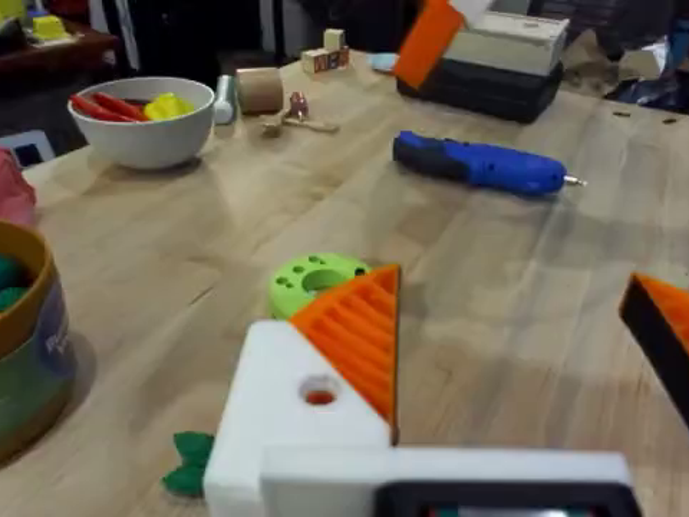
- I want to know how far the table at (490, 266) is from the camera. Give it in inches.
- 18.6 inches
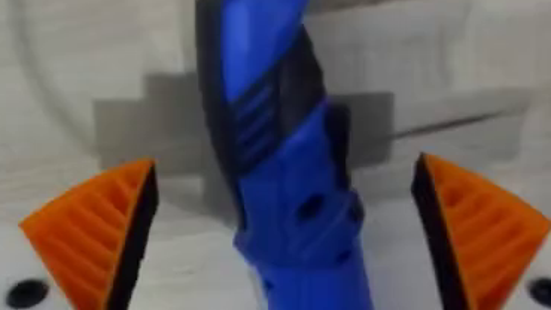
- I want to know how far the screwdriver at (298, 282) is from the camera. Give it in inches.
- 9.0 inches
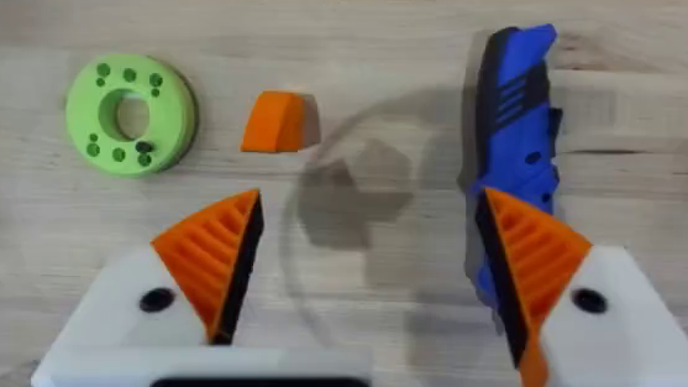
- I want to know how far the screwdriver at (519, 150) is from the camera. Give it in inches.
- 11.5 inches
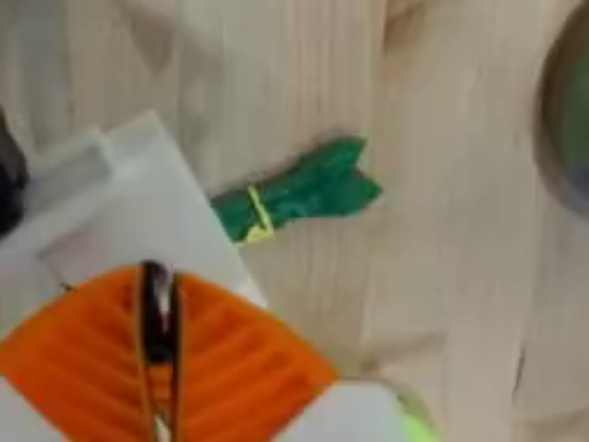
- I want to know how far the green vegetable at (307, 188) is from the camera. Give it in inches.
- 15.3 inches
